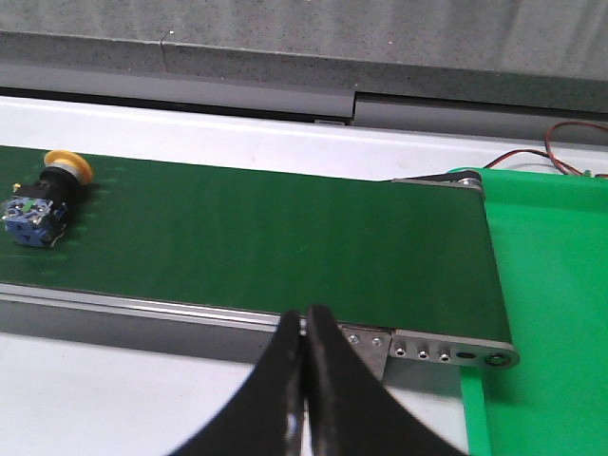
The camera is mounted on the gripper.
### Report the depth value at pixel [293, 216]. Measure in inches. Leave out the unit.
14.9

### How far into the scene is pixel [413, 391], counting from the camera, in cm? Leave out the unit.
35.0

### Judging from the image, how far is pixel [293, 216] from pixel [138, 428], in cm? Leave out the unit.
19.0

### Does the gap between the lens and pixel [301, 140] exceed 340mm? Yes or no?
yes

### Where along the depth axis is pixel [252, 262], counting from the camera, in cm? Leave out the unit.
34.5

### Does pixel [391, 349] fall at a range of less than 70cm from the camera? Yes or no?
yes

